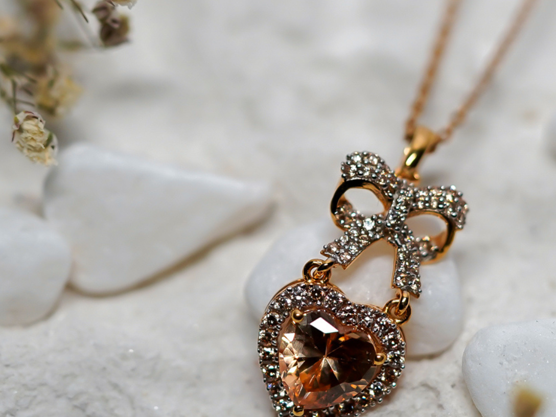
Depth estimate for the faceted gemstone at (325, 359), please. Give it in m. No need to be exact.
0.12

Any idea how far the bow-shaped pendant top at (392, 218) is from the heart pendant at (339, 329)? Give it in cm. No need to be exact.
1

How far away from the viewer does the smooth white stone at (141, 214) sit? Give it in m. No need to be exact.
0.12

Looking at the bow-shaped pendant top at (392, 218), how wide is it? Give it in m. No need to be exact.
0.01

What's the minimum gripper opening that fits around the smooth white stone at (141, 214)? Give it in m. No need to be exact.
0.01

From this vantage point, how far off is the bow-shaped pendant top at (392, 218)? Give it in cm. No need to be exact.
12

